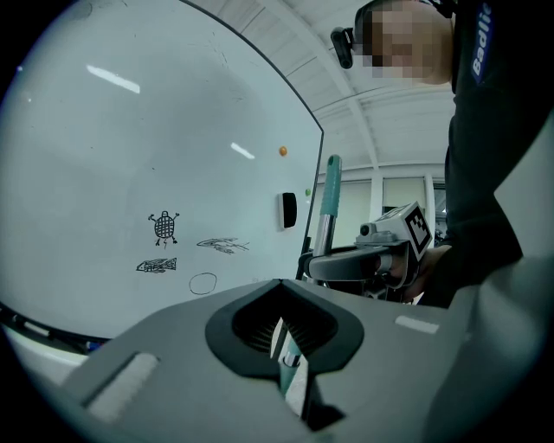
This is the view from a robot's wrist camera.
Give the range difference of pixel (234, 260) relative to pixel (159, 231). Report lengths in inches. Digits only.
4.7
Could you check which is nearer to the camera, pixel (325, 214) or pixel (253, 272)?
pixel (325, 214)
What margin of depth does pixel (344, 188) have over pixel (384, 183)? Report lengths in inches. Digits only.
25.4
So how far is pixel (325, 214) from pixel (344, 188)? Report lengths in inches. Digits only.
120.3
